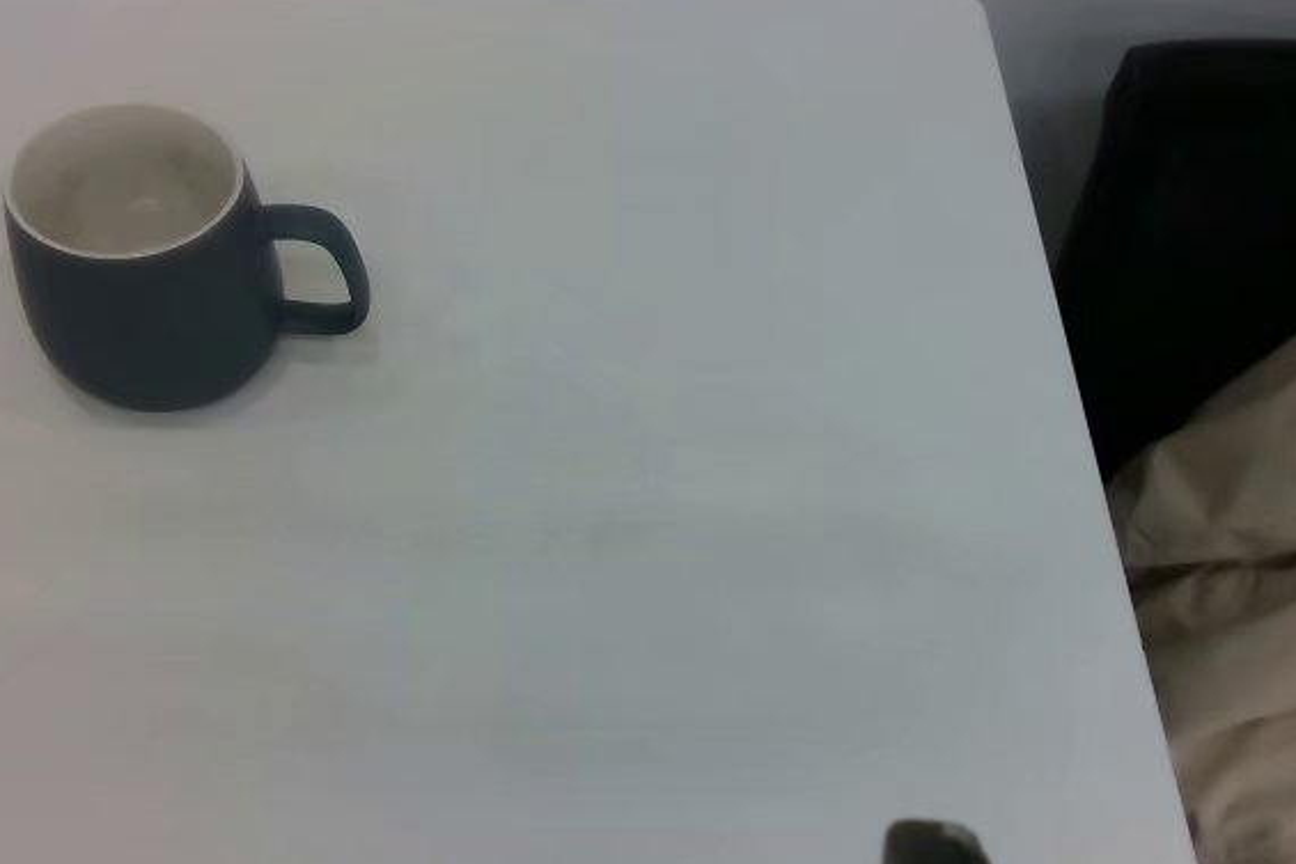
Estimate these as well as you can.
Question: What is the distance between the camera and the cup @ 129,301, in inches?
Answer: 19.8

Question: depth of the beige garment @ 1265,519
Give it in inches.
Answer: 26.2

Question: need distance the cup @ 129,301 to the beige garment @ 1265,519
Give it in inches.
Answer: 20.0

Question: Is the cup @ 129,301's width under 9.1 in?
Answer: yes

